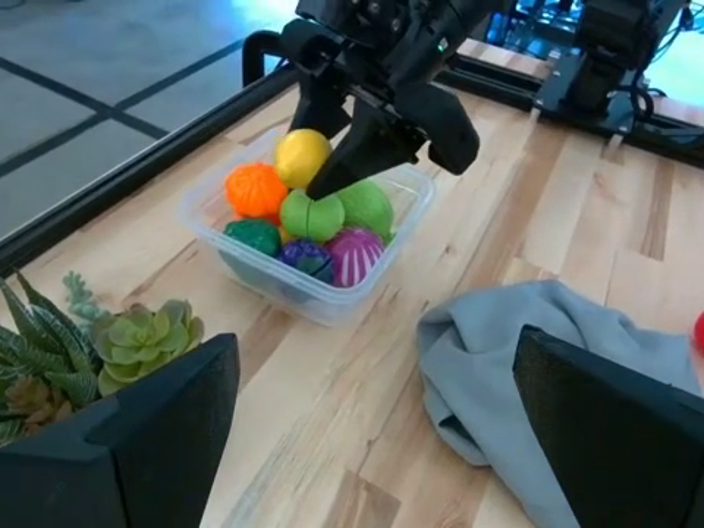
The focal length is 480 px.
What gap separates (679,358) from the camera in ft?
1.054

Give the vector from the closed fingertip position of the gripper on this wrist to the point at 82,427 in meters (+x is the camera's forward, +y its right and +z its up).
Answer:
(-0.048, -0.041, -0.002)

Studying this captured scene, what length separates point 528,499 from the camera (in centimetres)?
29.2

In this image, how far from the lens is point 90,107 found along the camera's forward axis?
83.08 inches

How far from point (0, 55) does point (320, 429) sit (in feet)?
9.690

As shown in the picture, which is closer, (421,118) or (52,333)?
(52,333)

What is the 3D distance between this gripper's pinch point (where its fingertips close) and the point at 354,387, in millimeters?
251

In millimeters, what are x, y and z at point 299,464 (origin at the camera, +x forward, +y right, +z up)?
(307, -34, -131)

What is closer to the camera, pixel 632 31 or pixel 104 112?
pixel 632 31

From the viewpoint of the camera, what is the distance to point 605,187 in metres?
0.563

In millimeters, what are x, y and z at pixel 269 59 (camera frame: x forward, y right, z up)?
(700, -124, 303)

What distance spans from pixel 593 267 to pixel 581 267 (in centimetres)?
1.2

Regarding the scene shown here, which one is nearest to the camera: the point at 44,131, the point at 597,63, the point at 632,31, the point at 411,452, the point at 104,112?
the point at 411,452

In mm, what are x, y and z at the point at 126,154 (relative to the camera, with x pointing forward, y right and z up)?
(1892, -919, 445)

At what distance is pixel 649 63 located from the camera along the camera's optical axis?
57.3 centimetres

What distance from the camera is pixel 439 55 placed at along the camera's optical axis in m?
0.326

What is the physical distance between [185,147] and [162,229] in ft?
0.408

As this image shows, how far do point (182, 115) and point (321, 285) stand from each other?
2.082 meters

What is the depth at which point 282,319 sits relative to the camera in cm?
38.5

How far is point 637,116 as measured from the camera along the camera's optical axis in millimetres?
635

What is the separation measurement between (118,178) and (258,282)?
20.5cm

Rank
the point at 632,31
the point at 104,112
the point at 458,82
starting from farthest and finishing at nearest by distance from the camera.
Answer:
the point at 104,112 → the point at 458,82 → the point at 632,31

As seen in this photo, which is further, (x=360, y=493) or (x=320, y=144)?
(x=320, y=144)

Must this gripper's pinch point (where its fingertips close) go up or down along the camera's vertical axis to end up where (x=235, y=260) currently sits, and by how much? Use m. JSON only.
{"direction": "up", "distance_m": 0.023}

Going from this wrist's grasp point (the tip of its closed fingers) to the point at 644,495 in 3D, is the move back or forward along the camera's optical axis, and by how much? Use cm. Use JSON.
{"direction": "back", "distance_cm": 4.0}

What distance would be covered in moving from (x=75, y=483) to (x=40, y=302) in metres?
0.244

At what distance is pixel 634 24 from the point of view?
53.5cm
